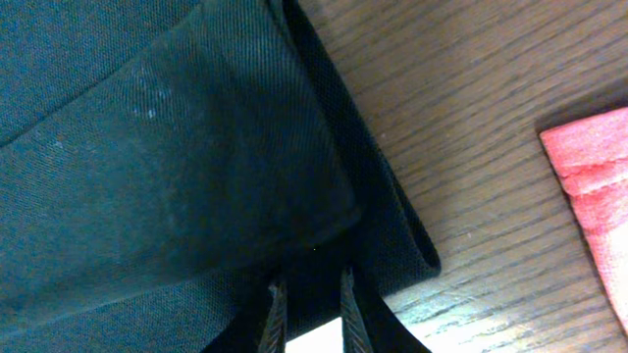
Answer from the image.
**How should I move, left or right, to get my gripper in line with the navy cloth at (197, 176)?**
left

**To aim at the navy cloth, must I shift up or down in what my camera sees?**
up

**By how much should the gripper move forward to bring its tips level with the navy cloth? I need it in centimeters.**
2

